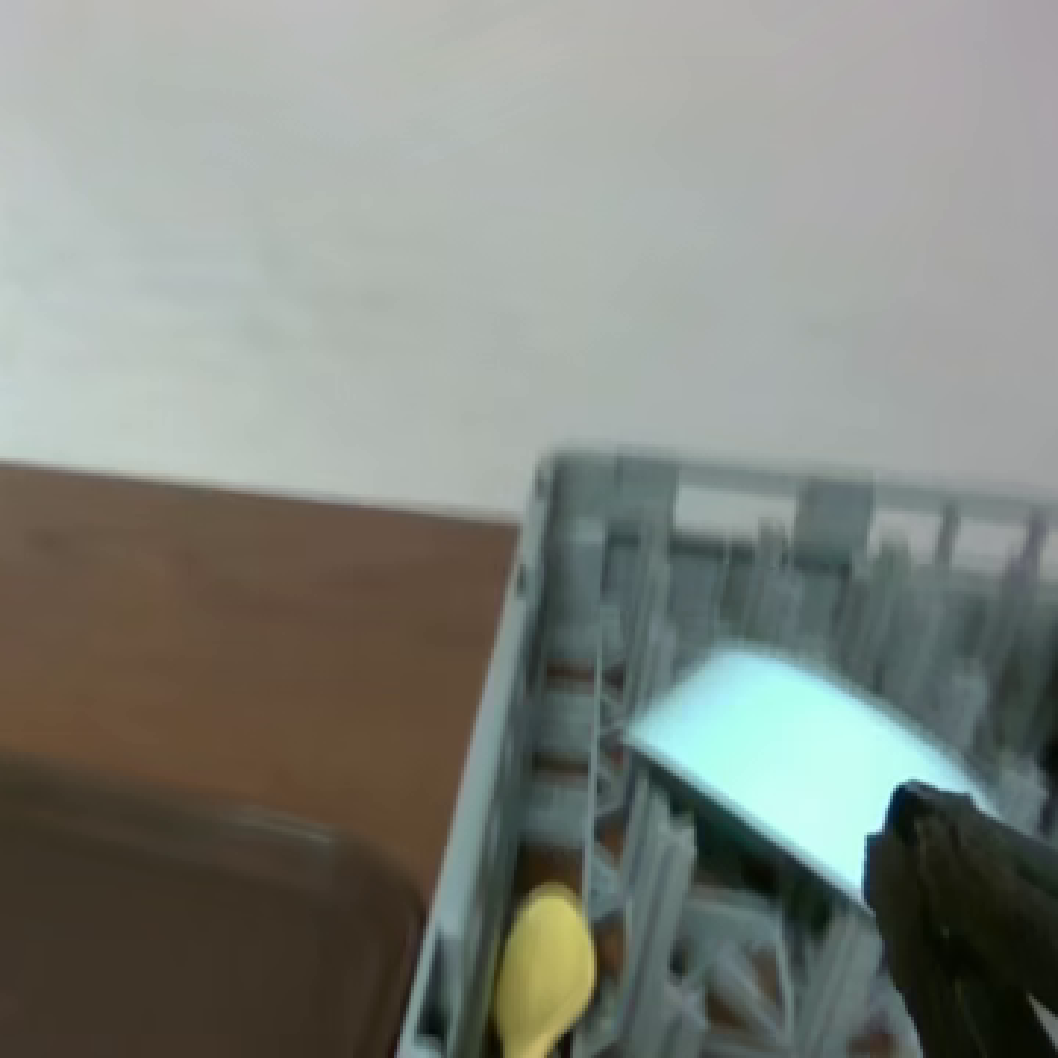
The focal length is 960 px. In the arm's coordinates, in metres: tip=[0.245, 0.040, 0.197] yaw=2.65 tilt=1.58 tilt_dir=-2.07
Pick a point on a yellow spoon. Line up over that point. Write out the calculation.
Yellow spoon: pixel (548, 968)
Where the gripper would land: below the picture
Offset right in the picture ~ 0.050 m
Offset up in the picture ~ 0.141 m
Picture right, in the arm's axes = (cos(yaw), sin(yaw)) = (cos(2.65), sin(2.65)) = (-0.882, 0.472)
Picture up, in the arm's axes = (-sin(yaw), cos(yaw)) = (-0.472, -0.882)
Move = offset right * picture right + offset up * picture up = 0.050 * (-0.882, 0.472) + 0.141 * (-0.472, -0.882) = (-0.111, -0.101) m
Target = tip + move = (0.245, 0.040) + (-0.111, -0.101) = (0.134, -0.061) m
Distance to move = sqrt((-0.111)**2 + (-0.101)**2) = 0.150 m
Lined up already (within 0.02 m)? 0.150 >= 0.02, so no
